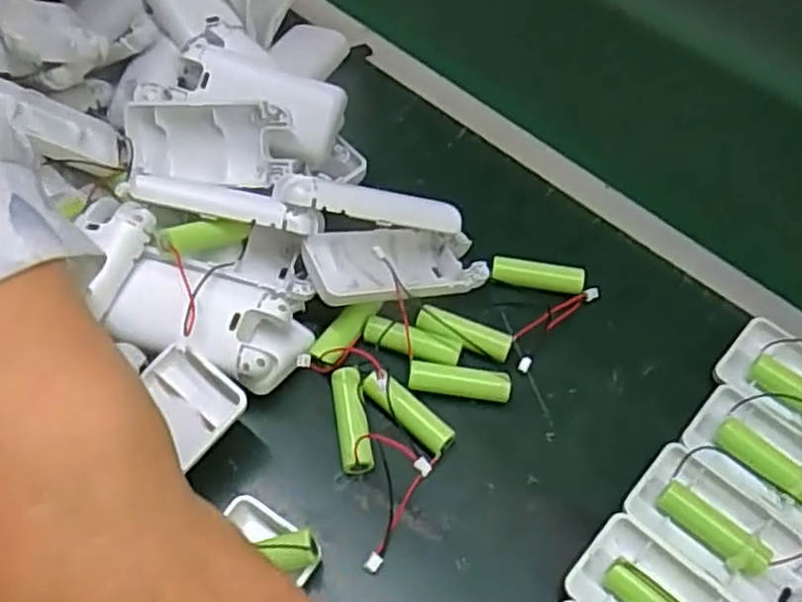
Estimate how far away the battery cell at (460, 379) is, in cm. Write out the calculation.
Opposite edges: (408, 374), (511, 389)
Real size ≈ 5.1 cm
Apparent size = √((511 − 408)² + (389 − 374)²) = 104 px
Focal length ≈ 730 px
Distance from the camera = focal length × real size / apparent size = 730 × 5.1 / 104 = 35.8 cm
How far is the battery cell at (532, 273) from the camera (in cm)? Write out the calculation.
Opposite edges: (491, 269), (584, 283)
Real size ≈ 5.2 cm
Apparent size = √((584 − 491)² + (283 − 269)²) = 94 px
Distance from the camera = focal length × real size / apparent size = 730 × 5.2 / 94 = 40.4 cm
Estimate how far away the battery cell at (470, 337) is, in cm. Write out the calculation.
Opposite edges: (418, 311), (510, 351)
Real size ≈ 5.1 cm
Apparent size = √((510 − 418)² + (351 − 311)²) = 100 px
Distance from the camera = focal length × real size / apparent size = 730 × 5.1 / 100 = 37.2 cm
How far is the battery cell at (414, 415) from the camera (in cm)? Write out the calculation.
Opposite edges: (367, 375), (448, 447)
Real size ≈ 5.2 cm
Apparent size = √((448 − 367)² + (447 − 375)²) = 108 px
Distance from the camera = focal length × real size / apparent size = 730 × 5.2 / 108 = 35.1 cm
